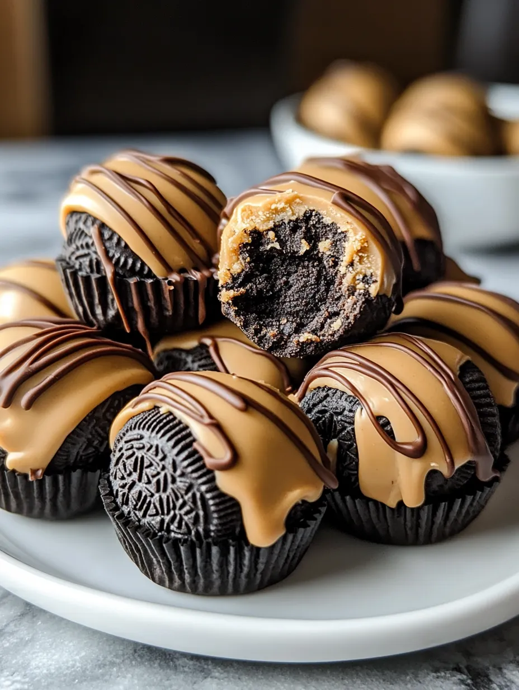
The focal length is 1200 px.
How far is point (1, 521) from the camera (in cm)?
25.6
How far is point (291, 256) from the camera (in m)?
0.260
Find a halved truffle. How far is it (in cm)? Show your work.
Position in the image: (307, 266)
Endpoints: (221, 225), (397, 308)
Size in the image = √((397 − 221)² + (308 − 225)²) = 195 px
True size ≈ 4.2 cm
Distance = focal length × true size ÷ size in the image = 1200 × 4.2 ÷ 195 = 25.8 cm
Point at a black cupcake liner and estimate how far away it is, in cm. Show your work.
Position in the image: (209, 555)
Endpoints: (122, 545), (298, 564)
Size in the image = √((298 − 122)² + (564 − 545)²) = 177 px
True size ≈ 3.4 cm
Distance = focal length × true size ÷ size in the image = 1200 × 3.4 ÷ 177 = 23.1 cm
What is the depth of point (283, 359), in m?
0.268
